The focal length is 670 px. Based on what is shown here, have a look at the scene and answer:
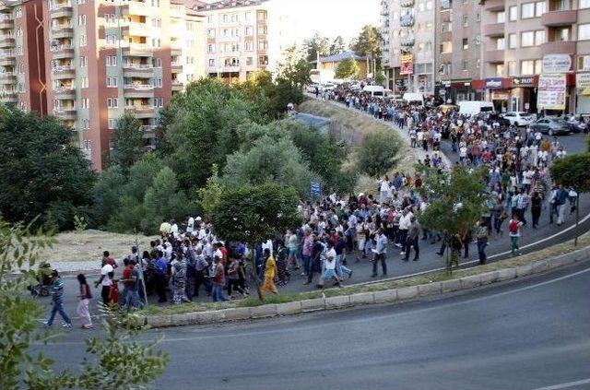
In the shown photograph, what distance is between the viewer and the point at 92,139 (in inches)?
2872

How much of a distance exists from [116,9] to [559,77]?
47.5 m

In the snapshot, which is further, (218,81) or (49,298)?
(218,81)

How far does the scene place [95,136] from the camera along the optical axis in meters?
72.3

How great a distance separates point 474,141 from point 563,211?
1339 centimetres

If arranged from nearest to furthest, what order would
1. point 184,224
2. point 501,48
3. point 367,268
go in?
point 367,268 → point 184,224 → point 501,48

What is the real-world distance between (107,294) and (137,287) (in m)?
0.82

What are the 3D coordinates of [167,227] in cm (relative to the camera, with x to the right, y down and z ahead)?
(-473, 120, 2478)

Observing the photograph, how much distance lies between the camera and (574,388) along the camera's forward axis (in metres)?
10.6

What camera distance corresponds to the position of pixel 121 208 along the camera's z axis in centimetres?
4969

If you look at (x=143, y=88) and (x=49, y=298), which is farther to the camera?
(x=143, y=88)

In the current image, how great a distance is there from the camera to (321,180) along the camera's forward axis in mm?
40531

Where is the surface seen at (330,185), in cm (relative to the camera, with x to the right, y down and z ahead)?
(227, -59, 4272)

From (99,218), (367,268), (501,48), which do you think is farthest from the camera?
(501,48)

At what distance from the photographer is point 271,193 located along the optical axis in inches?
627

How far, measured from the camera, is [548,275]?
59.8 feet

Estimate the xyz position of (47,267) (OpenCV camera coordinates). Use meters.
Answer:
(-2.07, 0.61, 5.58)

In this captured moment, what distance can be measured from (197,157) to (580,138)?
27.5 meters

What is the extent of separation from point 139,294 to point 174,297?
1097 millimetres

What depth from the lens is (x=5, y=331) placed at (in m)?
4.86

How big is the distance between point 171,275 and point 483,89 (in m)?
59.3

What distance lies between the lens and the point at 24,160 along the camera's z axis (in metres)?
46.4

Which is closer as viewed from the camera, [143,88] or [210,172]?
[210,172]
